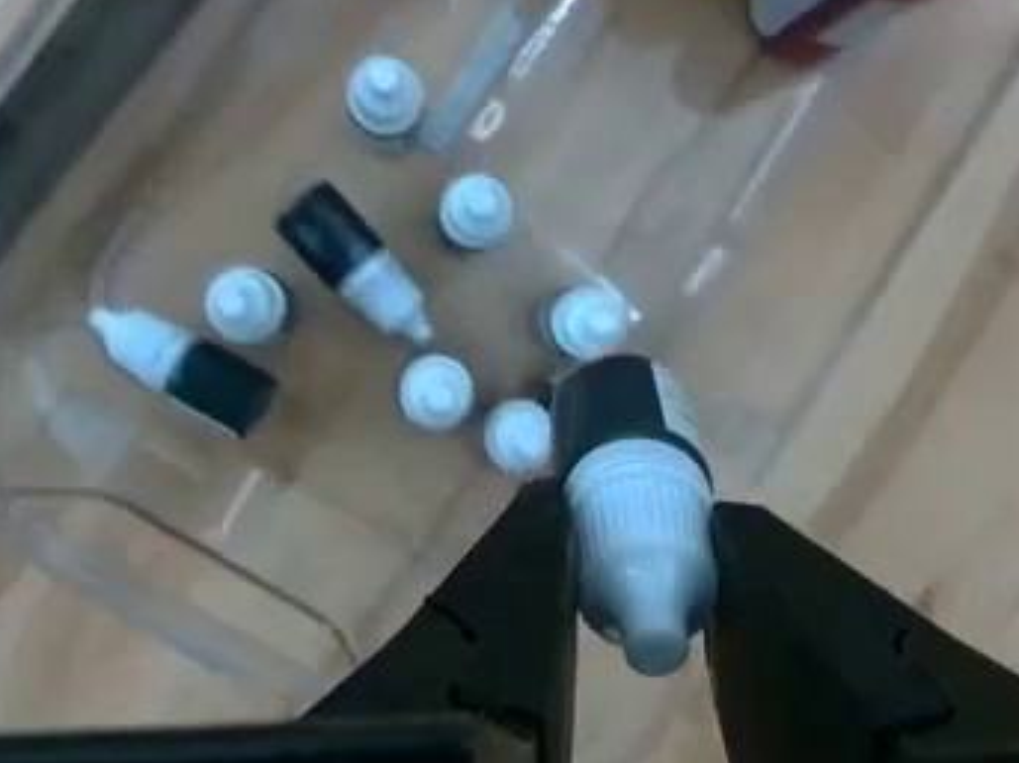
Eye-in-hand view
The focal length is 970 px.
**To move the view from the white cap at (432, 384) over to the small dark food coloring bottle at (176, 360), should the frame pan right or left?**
Left

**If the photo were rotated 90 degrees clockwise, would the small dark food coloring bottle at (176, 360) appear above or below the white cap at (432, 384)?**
Above

